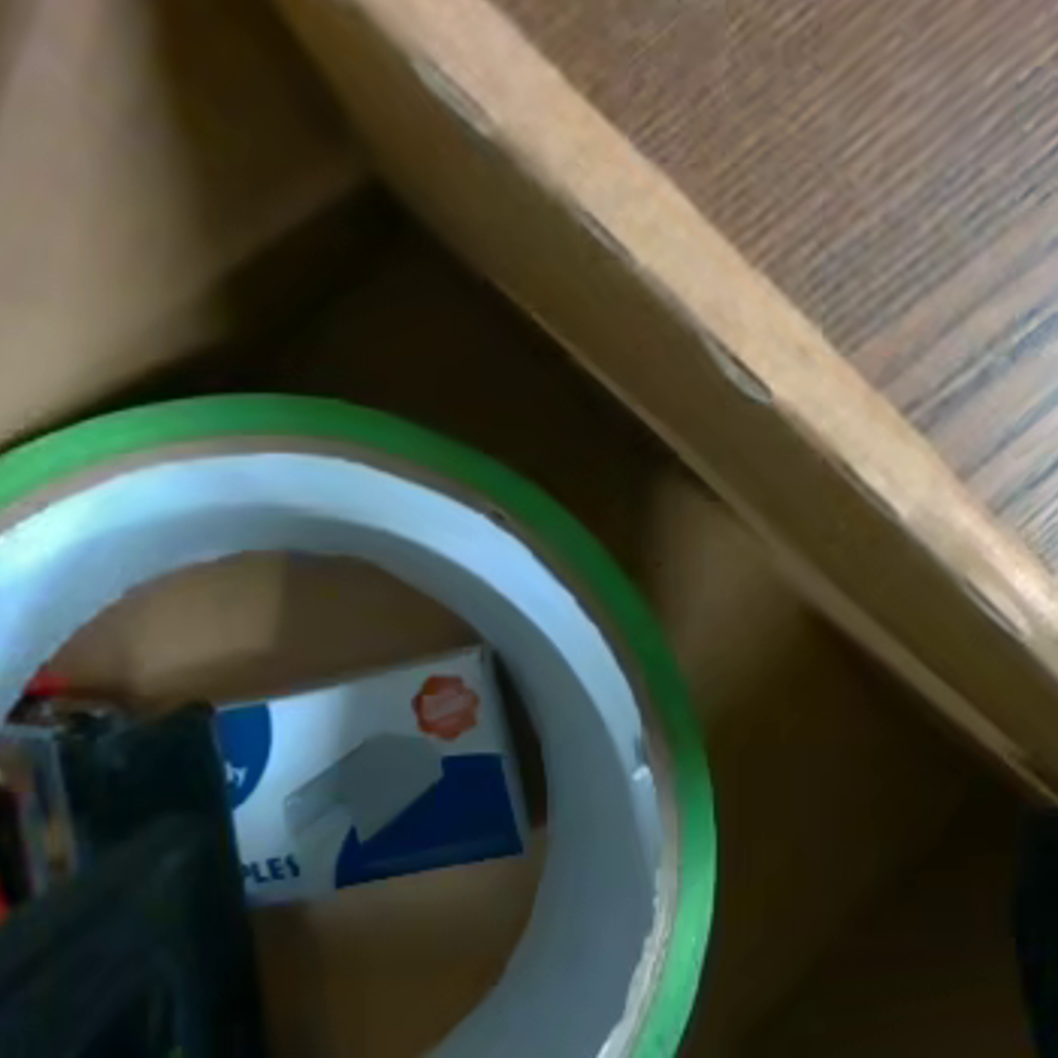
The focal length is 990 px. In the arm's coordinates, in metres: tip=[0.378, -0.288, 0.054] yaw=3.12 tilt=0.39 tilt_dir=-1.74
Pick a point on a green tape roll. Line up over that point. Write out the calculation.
Green tape roll: at (95, 448)
Spot straight below the gripper: (616, 826)
Error right in the picture ≈ -0.051 m
Error up in the picture ≈ 0.040 m
Picture right, in the arm's axes = (cos(yaw), sin(yaw)) = (cos(3.12), sin(3.12)) = (-1.000, 0.022)
Picture up, in the arm's axes = (-sin(yaw), cos(yaw)) = (-0.022, -1.000)
Move = error right · picture right + error up · picture up = -0.051 · (-1.000, 0.022) + 0.040 · (-0.022, -1.000) = (0.050, -0.041) m
Goal = tip + move = (0.378, -0.288) + (0.050, -0.041) = (0.428, -0.329) m
Distance to move = √(0.050² + (-0.041)²) = 0.065 m
Lined up already (within 0.02 m)? 0.065 ≥ 0.02, so no
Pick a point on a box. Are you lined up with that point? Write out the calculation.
Box: at (370, 760)
Spot straight below the gripper: (616, 826)
Error right in the picture ≈ -0.030 m
Error up in the picture ≈ -0.001 m
Picture right, in the arm's axes = (cos(yaw), sin(yaw)) = (cos(3.12), sin(3.12)) = (-1.000, 0.022)
Picture up, in the arm's axes = (-sin(yaw), cos(yaw)) = (-0.022, -1.000)
Move = error right · picture right + error up · picture up = -0.030 · (-1.000, 0.022) + (-0.001) · (-0.022, -1.000) = (0.030, 0.000) m
Goal = tip + move = (0.378, -0.288) + (0.030, 0.000) = (0.408, -0.288) m
Distance to move = √(0.030² + 0.000²) = 0.030 m
Lined up (within 0.02 m)? 0.030 ≥ 0.02, so no
